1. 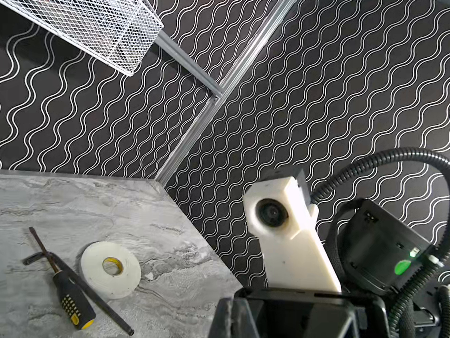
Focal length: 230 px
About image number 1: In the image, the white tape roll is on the left.
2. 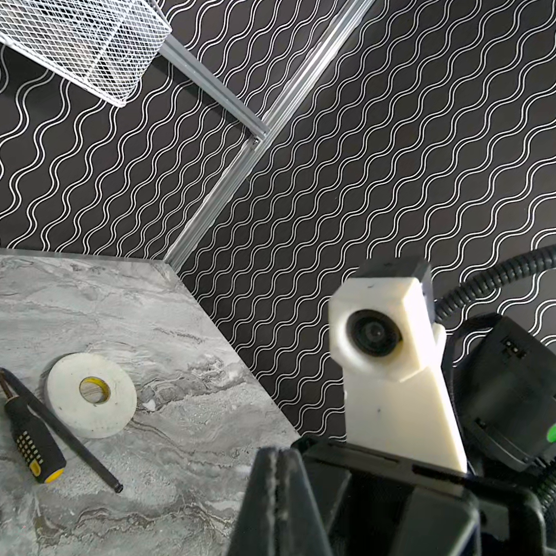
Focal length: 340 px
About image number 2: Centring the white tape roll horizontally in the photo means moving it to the right.
